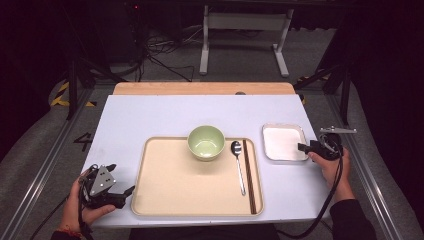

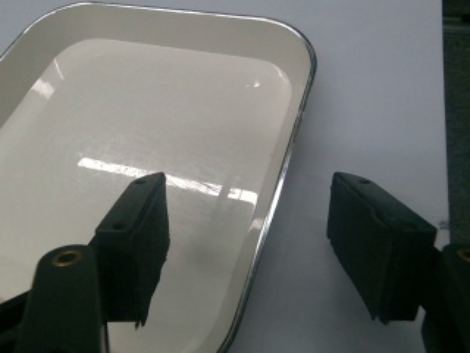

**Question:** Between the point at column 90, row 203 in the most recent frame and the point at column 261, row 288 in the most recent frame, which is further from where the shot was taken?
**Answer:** the point at column 90, row 203 in the most recent frame

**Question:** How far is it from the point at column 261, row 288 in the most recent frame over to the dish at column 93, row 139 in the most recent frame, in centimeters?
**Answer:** 10 cm

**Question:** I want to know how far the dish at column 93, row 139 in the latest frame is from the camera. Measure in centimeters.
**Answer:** 15 cm

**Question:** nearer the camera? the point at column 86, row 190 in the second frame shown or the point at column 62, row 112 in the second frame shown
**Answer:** the point at column 86, row 190 in the second frame shown

